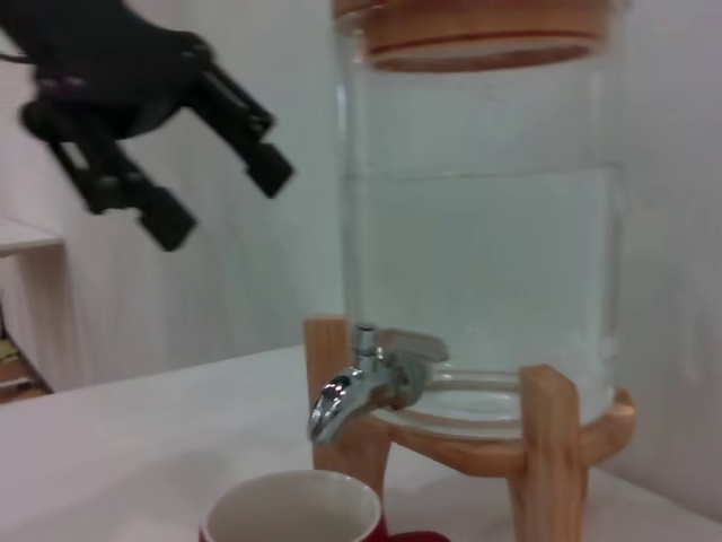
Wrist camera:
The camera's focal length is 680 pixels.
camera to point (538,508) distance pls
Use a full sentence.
The distance between the camera and point (538,508) comes out to 32.5 cm.
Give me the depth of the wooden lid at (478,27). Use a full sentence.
The camera is separated from the wooden lid at (478,27) by 31.4 cm.
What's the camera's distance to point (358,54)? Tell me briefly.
The camera is separated from point (358,54) by 35.1 cm.
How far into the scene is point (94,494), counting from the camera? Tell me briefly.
The distance between the lens and point (94,494) is 54.1 cm.
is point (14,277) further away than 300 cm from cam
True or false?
False
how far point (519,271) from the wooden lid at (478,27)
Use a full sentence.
A string stretched from point (519,271) to the wooden lid at (478,27) would measure 11.6 cm.
